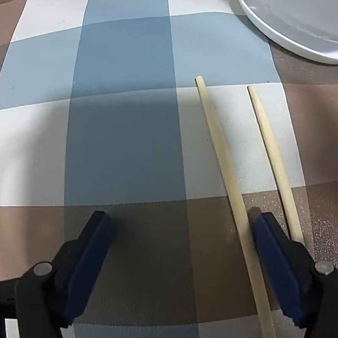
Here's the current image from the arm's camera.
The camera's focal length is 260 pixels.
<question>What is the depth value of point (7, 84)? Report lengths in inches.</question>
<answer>Point (7, 84) sits about 6.1 inches away.</answer>
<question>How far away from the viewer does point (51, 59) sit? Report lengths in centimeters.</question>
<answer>About 15.9 centimeters.</answer>
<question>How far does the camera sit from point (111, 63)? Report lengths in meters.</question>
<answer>It's roughly 0.154 meters from the lens.</answer>
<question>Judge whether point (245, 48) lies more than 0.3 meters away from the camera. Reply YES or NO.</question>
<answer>NO</answer>
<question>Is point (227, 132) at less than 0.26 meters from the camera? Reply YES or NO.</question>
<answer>YES</answer>
